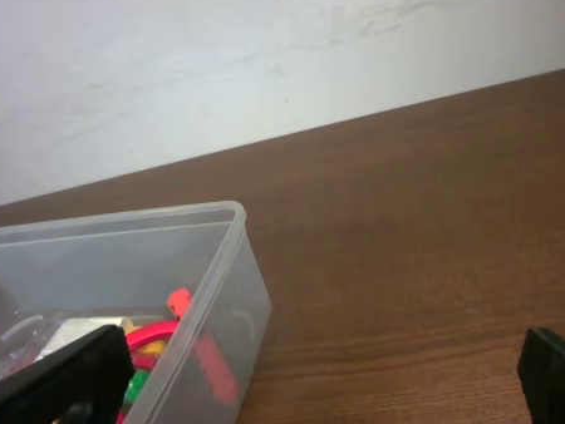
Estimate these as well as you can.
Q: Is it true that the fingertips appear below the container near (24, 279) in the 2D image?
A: Yes
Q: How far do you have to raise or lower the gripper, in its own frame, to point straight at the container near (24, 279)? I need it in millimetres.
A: Down 162 mm
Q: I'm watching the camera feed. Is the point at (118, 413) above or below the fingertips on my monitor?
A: Below
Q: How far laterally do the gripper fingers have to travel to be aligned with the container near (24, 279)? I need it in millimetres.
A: Left 286 mm
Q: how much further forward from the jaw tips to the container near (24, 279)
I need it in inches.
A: Approximately 9.7 in
